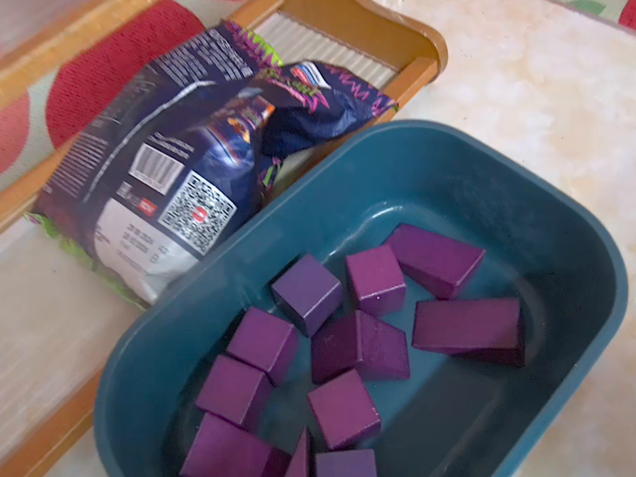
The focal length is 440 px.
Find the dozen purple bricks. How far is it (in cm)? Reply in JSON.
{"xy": [344, 409], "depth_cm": 22.4}
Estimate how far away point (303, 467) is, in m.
0.212
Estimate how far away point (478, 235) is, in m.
0.284
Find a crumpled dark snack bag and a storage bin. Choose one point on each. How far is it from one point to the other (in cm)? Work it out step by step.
Crumpled dark snack bag: at (169, 170), depth: about 24.3 cm
Storage bin: at (513, 197), depth: about 24.7 cm
Gap across the image: about 19.1 cm
Depth gap = 24.7 - 24.3 = 0.4 cm
Distance = sqrt(gap across the image^2 + depth gap^2) = sqrt(19.1^2 + 0.4^2) = 19.1 cm
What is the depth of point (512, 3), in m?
0.407
